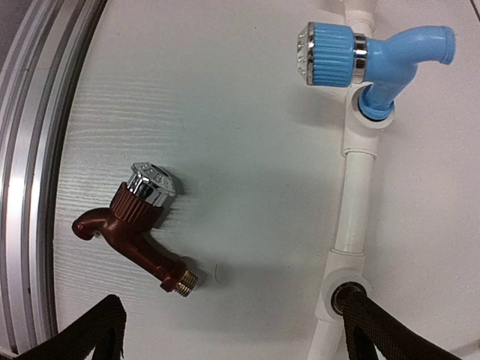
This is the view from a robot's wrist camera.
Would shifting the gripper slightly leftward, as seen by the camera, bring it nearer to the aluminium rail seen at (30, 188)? yes
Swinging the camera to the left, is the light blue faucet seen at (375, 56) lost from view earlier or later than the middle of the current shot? earlier
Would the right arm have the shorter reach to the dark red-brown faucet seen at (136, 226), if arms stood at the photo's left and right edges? no
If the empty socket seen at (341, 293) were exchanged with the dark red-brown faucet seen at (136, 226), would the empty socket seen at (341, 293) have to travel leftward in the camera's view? yes
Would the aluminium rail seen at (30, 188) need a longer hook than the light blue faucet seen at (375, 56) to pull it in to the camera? yes
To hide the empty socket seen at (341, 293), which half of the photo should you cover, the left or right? right
